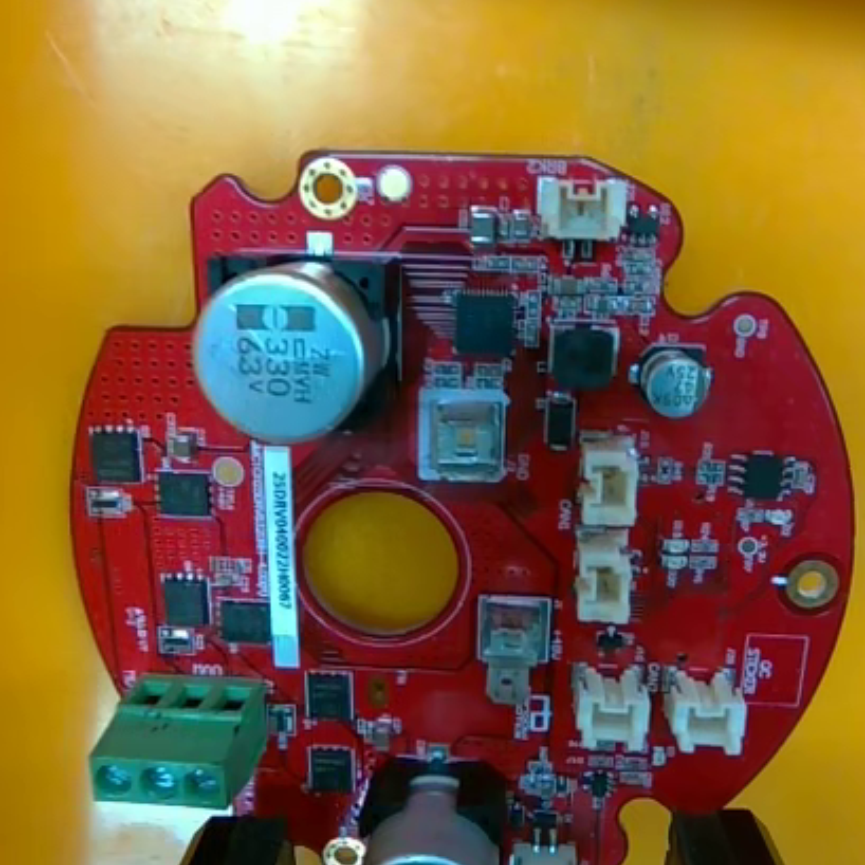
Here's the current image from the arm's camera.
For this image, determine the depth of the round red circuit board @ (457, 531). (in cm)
approx. 9.5 cm
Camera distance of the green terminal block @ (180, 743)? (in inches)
approx. 3.6 in
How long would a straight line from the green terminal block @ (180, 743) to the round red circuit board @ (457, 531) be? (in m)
approx. 0.039 m
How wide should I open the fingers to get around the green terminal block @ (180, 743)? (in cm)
approx. 1.8 cm
